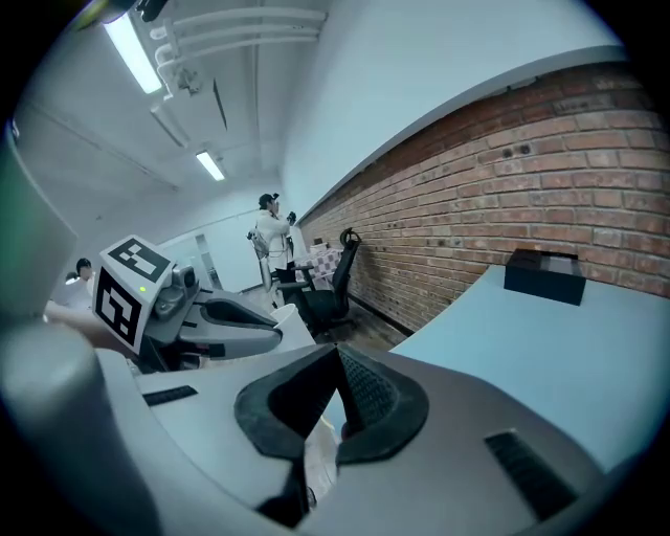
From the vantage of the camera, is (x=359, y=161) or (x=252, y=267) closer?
(x=359, y=161)

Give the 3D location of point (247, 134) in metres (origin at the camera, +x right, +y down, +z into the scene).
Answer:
(-1.610, -2.386, 2.133)

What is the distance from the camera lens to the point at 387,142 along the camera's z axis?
70.1 cm

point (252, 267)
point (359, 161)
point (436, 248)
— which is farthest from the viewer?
point (252, 267)

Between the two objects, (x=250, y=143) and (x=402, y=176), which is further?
(x=250, y=143)

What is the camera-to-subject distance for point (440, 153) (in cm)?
58.0

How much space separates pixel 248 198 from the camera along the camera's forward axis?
385.1cm

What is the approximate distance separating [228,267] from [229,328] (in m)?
4.801

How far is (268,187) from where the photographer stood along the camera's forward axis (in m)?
3.977

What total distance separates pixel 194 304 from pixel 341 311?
125.5 cm

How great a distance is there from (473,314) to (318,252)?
210.9cm

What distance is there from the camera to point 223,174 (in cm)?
275.0

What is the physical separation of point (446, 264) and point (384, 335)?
0.922 meters

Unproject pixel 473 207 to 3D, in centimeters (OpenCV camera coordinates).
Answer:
(60.8, -25.9, 54.4)

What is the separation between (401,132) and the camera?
0.597 m

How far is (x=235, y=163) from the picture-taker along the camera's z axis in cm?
294.3

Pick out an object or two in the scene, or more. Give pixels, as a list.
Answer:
- person (273, 225)

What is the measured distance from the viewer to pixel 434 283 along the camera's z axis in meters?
0.883
